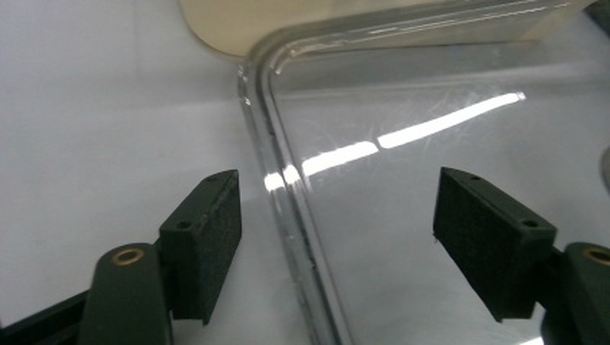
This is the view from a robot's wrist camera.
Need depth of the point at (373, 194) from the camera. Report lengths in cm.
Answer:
Close to 13.1 cm.
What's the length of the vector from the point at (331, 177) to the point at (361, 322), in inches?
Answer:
2.2 in or so.
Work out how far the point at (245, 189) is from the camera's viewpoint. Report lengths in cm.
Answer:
Roughly 11.6 cm from the viewpoint.
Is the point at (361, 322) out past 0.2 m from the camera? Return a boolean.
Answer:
False
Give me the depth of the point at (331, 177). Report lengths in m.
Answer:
The depth is 0.129 m.
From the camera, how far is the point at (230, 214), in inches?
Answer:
The point at (230, 214) sits about 3.2 in away.
